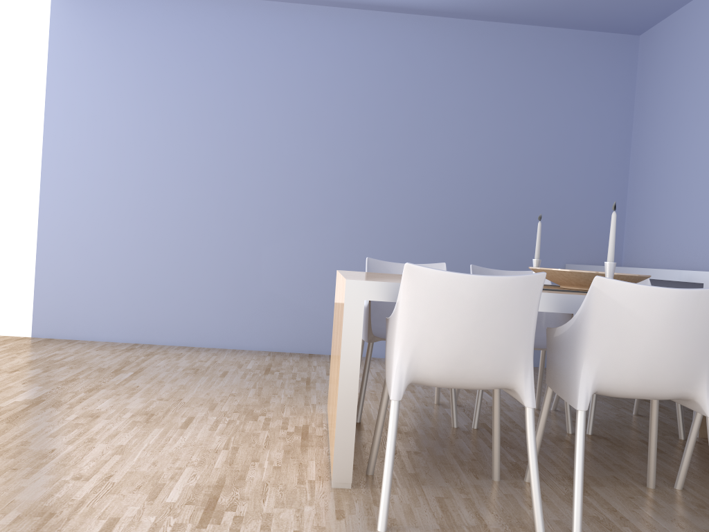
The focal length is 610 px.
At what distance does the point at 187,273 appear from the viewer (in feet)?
15.5

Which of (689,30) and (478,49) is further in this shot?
(478,49)

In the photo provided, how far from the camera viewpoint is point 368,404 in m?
3.32

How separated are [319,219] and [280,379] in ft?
4.78

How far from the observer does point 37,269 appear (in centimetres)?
466

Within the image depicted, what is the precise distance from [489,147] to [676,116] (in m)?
1.31

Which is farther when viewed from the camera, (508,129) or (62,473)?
(508,129)

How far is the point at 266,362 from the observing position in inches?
170

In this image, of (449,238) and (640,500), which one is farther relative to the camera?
(449,238)

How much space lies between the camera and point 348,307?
6.87 feet

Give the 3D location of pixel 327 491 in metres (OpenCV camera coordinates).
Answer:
(-0.09, 0.76, 2.08)

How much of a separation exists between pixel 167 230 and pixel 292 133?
121cm

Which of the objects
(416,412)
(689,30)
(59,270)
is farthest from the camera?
(59,270)

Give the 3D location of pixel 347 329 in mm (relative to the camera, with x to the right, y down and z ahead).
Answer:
(-22, 216, 2096)

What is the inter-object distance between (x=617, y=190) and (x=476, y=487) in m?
3.47

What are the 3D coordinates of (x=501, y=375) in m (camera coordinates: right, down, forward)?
(0.46, 0.34, 1.91)

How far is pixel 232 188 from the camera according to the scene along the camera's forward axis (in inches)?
186

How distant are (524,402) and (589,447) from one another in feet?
3.59

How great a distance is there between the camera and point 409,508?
1979mm

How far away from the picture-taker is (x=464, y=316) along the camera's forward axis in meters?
1.84

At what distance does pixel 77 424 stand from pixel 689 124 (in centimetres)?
410

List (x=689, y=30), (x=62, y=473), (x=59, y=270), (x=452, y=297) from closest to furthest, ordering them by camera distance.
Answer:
(x=452, y=297), (x=62, y=473), (x=689, y=30), (x=59, y=270)

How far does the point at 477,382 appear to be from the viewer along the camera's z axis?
191cm
